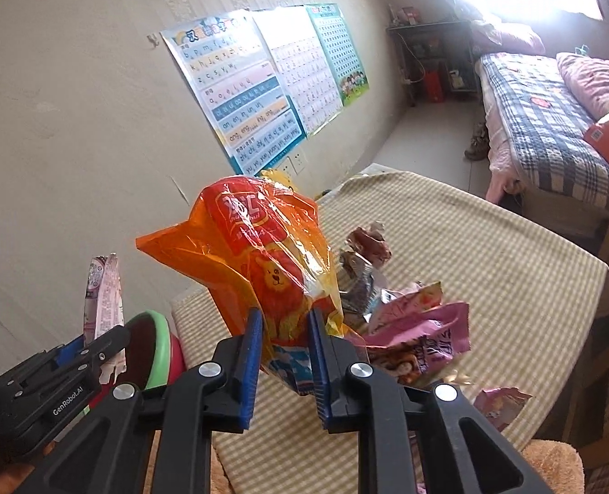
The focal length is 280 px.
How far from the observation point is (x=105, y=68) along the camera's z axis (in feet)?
1.472

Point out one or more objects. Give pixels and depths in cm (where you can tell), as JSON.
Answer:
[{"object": "checked tablecloth", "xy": [488, 270], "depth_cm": 31.8}, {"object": "crinkly orange snack bag", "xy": [258, 270], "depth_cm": 12.7}, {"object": "bed", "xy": [548, 124]}]

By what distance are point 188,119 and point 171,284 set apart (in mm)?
467

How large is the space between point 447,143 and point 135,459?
1.846 metres

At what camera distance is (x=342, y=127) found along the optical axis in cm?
130.9

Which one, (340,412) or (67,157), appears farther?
(67,157)

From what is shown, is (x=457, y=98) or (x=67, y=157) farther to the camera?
(x=457, y=98)

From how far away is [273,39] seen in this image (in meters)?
0.860

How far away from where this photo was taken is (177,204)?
0.702 metres

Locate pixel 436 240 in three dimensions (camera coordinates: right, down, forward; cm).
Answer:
(20.0, -0.9, 39.2)

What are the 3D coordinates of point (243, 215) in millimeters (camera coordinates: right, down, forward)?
(-31, -16, 140)

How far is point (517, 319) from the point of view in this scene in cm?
25.2

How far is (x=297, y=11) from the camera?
0.929 metres

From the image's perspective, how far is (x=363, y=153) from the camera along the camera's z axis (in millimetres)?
1505

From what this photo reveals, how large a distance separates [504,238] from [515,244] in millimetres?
22

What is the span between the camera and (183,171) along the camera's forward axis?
0.700 meters

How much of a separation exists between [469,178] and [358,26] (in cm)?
117.0

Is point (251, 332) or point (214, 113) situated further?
point (214, 113)
